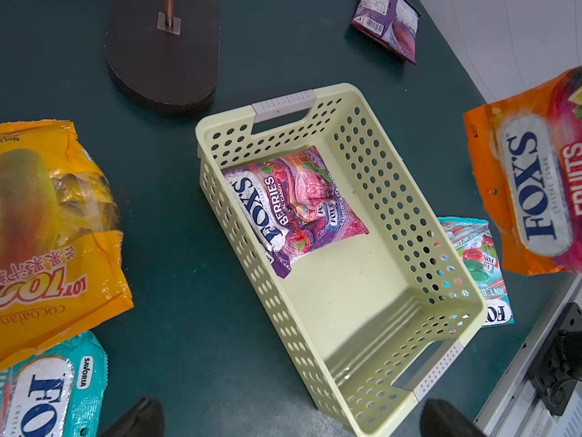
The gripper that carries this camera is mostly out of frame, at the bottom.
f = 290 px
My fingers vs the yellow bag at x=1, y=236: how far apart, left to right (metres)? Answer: Left: 0.204m.
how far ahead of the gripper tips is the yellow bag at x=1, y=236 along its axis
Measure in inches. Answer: Around 4.9in.
